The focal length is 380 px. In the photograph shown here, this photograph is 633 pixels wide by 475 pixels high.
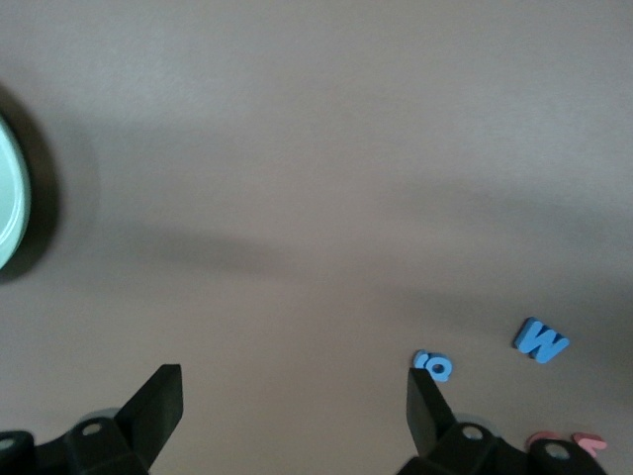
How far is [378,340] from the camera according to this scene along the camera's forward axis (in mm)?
348

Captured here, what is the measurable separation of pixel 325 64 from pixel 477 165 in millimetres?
142

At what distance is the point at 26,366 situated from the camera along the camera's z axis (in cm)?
37.5

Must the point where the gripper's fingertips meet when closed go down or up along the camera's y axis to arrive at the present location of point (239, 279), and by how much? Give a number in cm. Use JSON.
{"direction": "up", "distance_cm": 2.9}

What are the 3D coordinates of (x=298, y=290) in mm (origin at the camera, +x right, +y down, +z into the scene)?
(-19, 43, 339)

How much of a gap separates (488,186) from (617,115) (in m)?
0.106

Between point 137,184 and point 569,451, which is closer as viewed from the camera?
point 569,451

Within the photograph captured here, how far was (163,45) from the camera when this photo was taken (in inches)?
11.47

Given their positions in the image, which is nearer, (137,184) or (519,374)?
(137,184)

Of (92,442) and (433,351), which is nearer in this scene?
(92,442)

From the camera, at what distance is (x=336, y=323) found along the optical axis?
0.345 meters

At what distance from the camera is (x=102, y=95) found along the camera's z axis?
11.94 inches

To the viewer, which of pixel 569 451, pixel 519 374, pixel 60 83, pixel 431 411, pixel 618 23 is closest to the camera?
pixel 569 451

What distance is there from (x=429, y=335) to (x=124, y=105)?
0.323 m

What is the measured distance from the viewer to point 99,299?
1.152ft

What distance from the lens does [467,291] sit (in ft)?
1.087

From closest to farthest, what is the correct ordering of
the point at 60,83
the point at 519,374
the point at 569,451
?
the point at 569,451 < the point at 60,83 < the point at 519,374

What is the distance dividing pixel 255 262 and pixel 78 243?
159mm

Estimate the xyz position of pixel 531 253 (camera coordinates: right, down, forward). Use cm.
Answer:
(17.8, 1.0, 32.0)

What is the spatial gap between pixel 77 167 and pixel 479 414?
424 millimetres

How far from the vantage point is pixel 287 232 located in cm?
32.5

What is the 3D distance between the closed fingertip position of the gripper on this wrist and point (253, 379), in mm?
220

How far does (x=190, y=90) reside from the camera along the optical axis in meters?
0.299

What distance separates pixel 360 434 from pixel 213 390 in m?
0.151

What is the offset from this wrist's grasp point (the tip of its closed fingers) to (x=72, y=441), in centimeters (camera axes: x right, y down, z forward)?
(-5.7, -0.8, -6.1)

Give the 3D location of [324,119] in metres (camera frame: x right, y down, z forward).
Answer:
(0.004, -0.096, 0.300)

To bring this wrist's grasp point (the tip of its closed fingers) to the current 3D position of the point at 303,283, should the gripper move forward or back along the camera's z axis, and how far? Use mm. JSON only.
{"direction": "forward", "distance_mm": 173}
